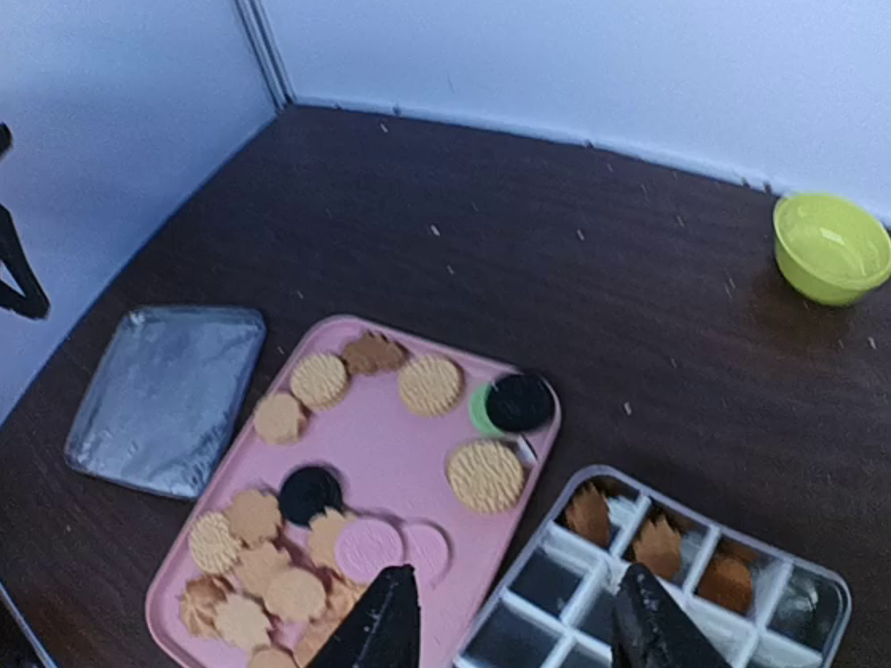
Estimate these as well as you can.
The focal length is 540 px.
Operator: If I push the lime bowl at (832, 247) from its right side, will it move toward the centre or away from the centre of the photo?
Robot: toward the centre
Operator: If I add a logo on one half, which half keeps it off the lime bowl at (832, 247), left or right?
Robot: left
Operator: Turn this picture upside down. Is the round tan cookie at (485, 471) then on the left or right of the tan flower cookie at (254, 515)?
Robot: left
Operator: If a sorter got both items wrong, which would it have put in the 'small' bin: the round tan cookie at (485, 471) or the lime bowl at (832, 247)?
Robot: the lime bowl
